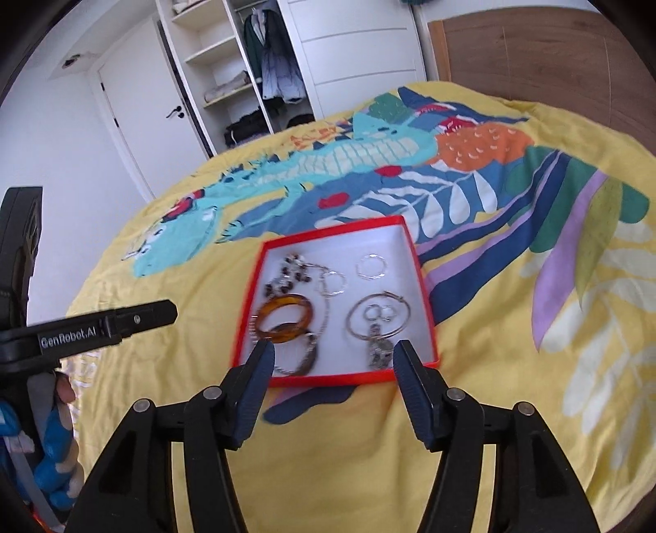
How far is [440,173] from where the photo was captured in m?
0.431

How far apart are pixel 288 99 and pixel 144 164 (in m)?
1.563

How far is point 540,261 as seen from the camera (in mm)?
236

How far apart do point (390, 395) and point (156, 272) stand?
551 mm

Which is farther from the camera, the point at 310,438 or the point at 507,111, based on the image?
the point at 507,111

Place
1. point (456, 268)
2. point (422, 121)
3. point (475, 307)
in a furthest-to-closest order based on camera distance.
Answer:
1. point (422, 121)
2. point (456, 268)
3. point (475, 307)

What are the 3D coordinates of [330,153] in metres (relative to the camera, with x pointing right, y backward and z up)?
(-0.010, -0.647, 0.355)

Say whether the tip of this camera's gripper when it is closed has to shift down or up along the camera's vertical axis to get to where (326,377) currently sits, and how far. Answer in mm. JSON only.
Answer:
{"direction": "down", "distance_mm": 49}

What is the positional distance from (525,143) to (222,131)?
1.738 meters

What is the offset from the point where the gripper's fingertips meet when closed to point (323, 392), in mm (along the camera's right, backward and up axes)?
(-11, -99, -73)

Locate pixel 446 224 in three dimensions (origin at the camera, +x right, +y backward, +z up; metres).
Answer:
(0.160, -0.329, 0.079)

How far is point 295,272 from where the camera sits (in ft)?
1.142

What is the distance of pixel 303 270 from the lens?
0.349m

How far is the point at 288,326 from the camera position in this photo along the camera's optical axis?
287 mm

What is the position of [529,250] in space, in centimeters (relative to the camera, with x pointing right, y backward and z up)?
(25.8, -25.9, 3.9)

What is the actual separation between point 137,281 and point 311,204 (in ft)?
1.532

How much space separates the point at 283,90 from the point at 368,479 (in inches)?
64.49

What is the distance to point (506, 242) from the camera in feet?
0.887

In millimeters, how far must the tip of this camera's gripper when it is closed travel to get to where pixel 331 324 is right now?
154

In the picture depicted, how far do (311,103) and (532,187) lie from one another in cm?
134.2

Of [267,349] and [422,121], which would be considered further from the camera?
[422,121]

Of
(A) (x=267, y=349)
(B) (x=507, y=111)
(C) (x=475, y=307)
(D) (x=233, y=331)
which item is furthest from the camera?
(B) (x=507, y=111)

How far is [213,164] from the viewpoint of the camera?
0.981 metres

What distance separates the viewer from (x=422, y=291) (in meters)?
0.243

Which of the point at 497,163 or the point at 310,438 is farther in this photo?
the point at 497,163

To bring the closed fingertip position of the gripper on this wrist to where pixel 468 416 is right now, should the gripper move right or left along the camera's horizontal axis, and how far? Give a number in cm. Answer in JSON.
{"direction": "right", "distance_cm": 4.0}

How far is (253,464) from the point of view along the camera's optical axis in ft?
0.615
